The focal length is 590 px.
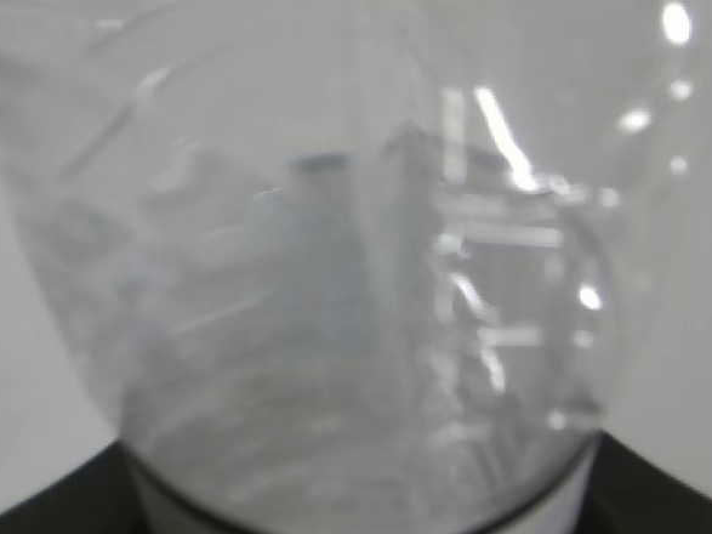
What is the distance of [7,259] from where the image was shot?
35.3cm

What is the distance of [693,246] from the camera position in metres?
0.357

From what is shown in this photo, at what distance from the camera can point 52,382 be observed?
37.0 cm

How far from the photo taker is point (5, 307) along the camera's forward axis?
34.9 cm

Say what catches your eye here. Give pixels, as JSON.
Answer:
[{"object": "bottle", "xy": [360, 285]}]

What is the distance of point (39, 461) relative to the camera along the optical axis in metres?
0.356
